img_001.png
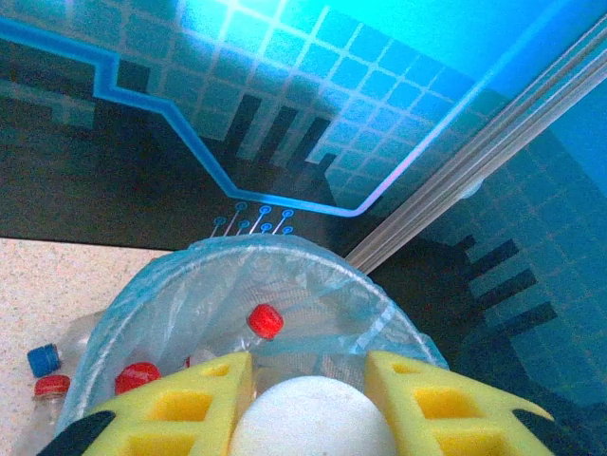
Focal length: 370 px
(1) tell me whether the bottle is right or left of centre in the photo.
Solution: left
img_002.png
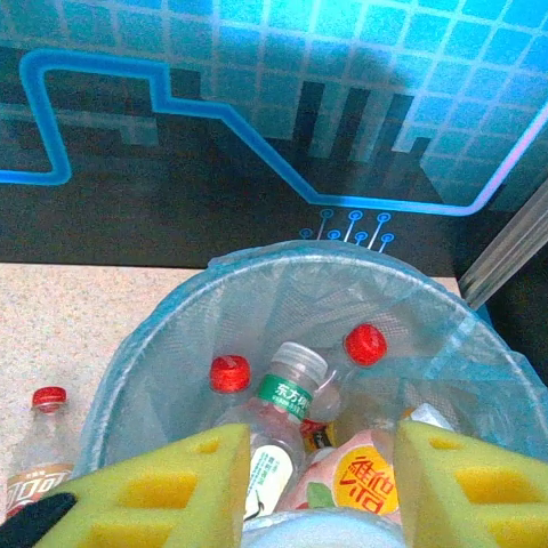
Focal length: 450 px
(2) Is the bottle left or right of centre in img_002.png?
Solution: left
